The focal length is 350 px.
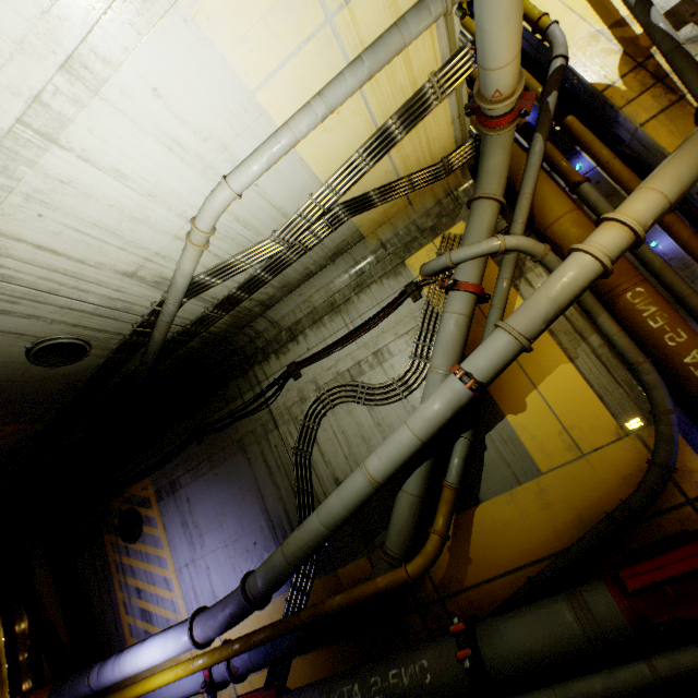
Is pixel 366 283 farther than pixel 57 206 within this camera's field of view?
Yes

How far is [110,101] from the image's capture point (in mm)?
3264

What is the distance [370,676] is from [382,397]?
13.6 ft

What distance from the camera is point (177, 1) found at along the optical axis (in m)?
2.89

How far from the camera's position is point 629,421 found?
5.17 m

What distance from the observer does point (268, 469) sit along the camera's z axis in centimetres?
750

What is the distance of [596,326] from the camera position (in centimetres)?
544

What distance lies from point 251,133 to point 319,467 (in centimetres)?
577

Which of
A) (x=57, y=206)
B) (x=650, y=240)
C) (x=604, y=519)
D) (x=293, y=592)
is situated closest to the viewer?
(x=57, y=206)

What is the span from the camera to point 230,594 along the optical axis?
6152 millimetres

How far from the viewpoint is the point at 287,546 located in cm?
577

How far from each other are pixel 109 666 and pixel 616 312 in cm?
1123

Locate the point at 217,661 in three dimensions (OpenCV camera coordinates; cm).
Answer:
(-229, 546, 609)

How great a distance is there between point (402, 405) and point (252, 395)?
3501mm

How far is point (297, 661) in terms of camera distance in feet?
21.8

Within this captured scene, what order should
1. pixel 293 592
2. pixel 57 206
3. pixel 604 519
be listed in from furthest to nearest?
pixel 293 592 → pixel 604 519 → pixel 57 206

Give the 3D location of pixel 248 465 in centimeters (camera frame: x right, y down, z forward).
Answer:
(-223, 257, 772)

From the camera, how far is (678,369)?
4922mm

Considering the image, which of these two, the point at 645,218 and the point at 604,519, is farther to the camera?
the point at 604,519

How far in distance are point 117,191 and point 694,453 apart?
26.9 feet

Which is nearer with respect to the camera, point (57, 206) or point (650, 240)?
point (57, 206)

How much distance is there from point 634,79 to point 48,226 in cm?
901

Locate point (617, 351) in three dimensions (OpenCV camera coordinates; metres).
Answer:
(4.05, 0.04, 5.26)
